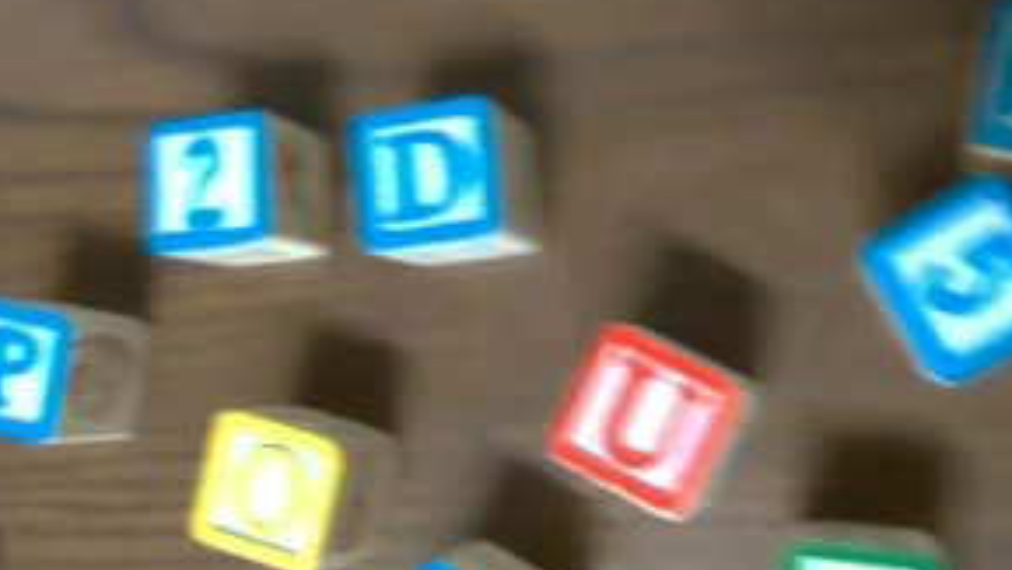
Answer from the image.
### Which would a vertical shutter slit moving right-to-left across the frame expose first, the blue-framed cube at (975, 288) or the yellow cube at (299, 463)?
the blue-framed cube

### To slide the yellow cube at (299, 463) toward the centre of the photo, which side of it should I push, left or right?
left

### Suppose this picture is shown in a mirrored, selfie-style preview. Does the blue-framed cube at (975, 288) appear on the left or right side of the blue cube at (439, 152)?
left

